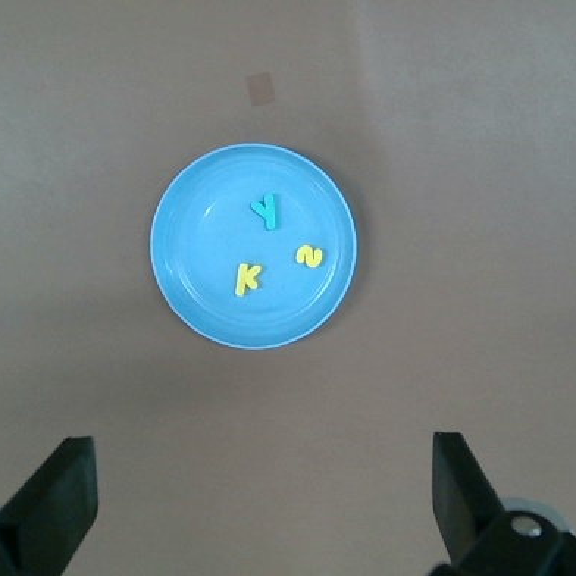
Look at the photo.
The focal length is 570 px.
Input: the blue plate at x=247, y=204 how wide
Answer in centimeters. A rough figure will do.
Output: 20 centimeters
